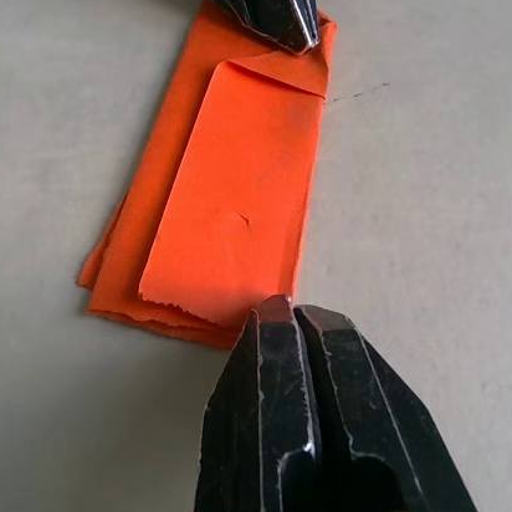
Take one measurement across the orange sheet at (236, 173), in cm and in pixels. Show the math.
Real span ≈ 4.3 cm
Edges: (144, 152), (309, 191)
Apparent span = √((309 − 144)² + (191 − 152)²) = 170 px
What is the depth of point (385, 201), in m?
0.12
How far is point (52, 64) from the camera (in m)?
0.14
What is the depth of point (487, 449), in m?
0.10
